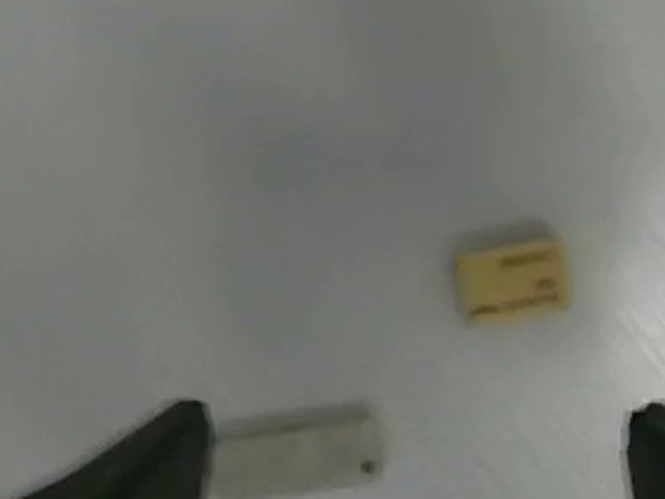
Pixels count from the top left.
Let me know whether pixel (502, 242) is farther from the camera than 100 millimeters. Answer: yes
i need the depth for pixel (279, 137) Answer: approximately 287 millimeters
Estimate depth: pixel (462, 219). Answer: approximately 279 millimeters
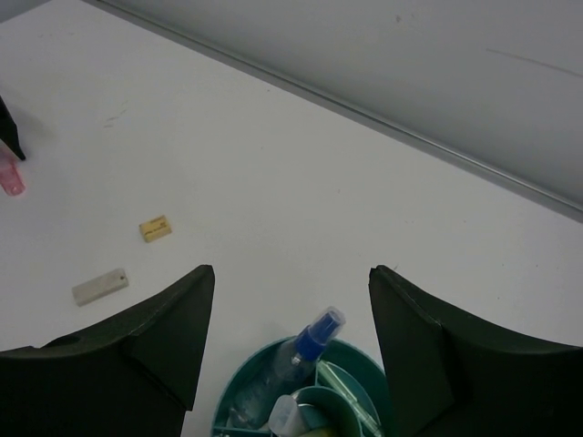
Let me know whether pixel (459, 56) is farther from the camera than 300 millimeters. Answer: yes
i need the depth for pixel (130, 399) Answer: approximately 74 millimeters
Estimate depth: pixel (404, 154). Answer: approximately 557 millimeters
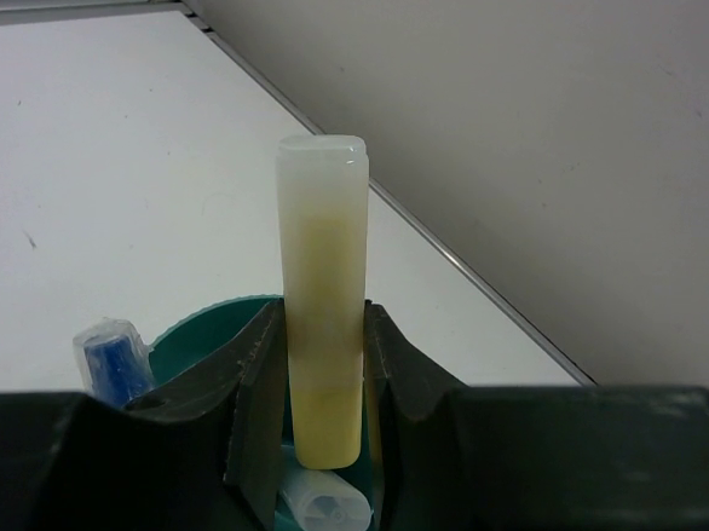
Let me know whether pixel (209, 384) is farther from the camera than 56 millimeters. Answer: yes
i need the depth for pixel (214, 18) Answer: approximately 581 millimeters
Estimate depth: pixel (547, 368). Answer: approximately 414 millimeters
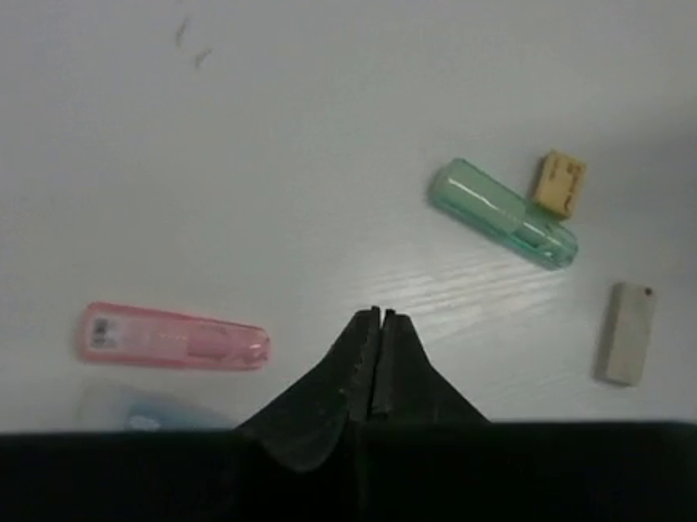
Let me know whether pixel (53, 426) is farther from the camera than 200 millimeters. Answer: yes
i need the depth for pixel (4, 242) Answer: approximately 306 millimeters
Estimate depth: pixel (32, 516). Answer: approximately 33 millimeters
